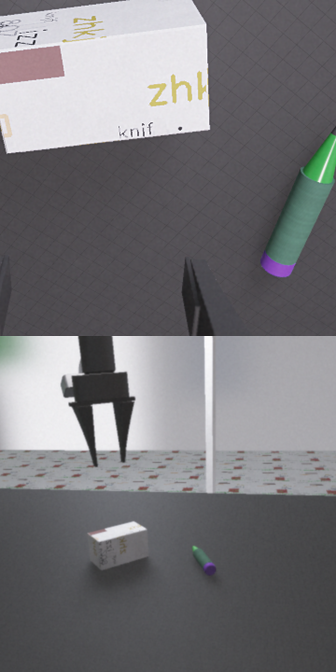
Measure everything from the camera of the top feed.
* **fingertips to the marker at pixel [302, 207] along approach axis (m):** 0.138
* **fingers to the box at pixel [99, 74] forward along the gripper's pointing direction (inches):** 4.1
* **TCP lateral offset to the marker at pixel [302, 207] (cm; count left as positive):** -9.8
